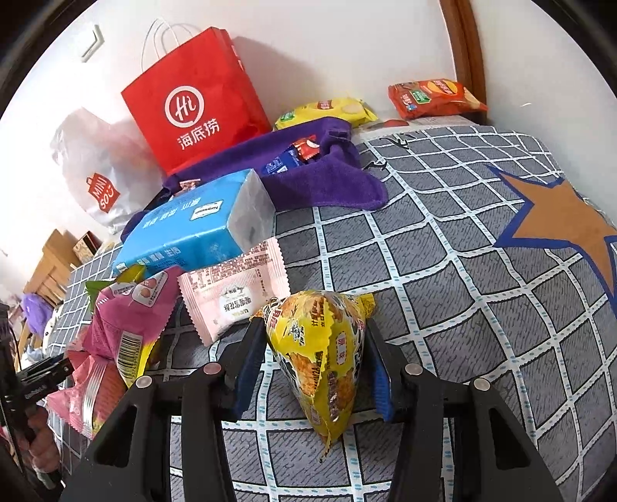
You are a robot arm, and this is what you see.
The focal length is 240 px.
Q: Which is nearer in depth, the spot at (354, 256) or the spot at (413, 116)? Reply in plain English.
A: The spot at (354, 256) is nearer.
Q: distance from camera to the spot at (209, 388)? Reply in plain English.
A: Around 0.064 metres.
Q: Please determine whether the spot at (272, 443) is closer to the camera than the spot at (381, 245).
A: Yes.
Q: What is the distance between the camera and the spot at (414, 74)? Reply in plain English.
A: Estimated at 0.362 metres.
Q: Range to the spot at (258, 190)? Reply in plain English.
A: It's about 0.196 metres away.
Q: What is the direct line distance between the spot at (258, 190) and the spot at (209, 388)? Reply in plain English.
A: Around 0.169 metres, point to point.
